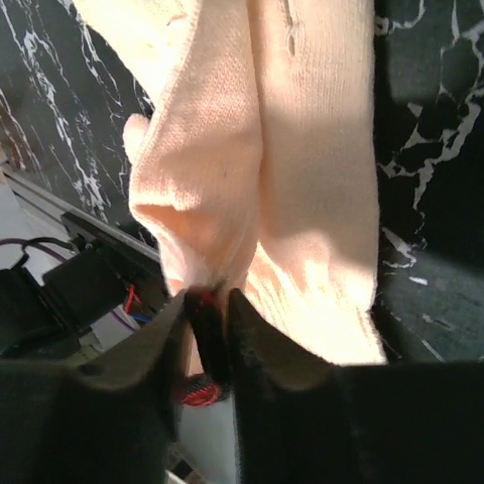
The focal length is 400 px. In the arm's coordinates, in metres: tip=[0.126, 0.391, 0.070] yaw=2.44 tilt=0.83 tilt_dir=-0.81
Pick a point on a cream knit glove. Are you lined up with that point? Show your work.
Cream knit glove: at (240, 75)
Where the gripper would land if lowered straight down: (247, 272)
Offset right in the picture ≈ -0.021 m
Offset up in the picture ≈ 0.068 m
Picture right, in the arm's axes = (cos(yaw), sin(yaw)) = (cos(2.44), sin(2.44)) = (-0.764, 0.645)
Picture up, in the arm's axes = (-sin(yaw), cos(yaw)) = (-0.645, -0.764)
Move = offset right × picture right + offset up × picture up = -0.021 × (-0.764, 0.645) + 0.068 × (-0.645, -0.764) = (-0.028, -0.065) m
New position = tip + move = (0.126, 0.391) + (-0.028, -0.065) = (0.098, 0.326) m
Length of the move = √((-0.028)² + (-0.065)²) = 0.071 m
Lined up (within 0.02 m)? 0.071 ≥ 0.02, so no
